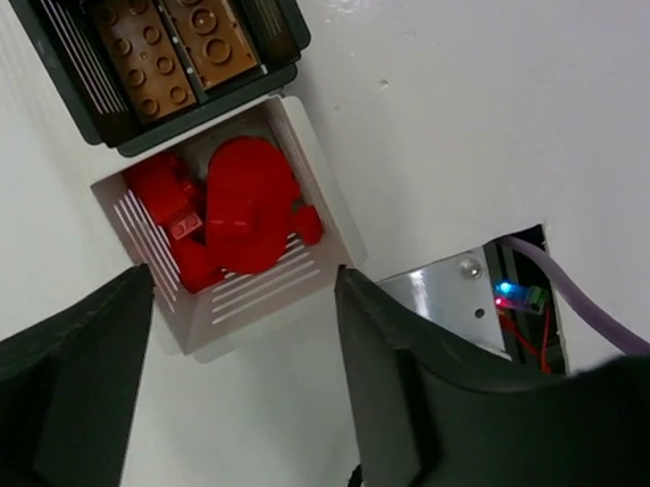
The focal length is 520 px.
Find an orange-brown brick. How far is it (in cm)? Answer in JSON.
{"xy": [130, 24], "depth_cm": 25.5}
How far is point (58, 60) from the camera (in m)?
0.169
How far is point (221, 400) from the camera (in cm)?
31.7
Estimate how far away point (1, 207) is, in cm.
28.0
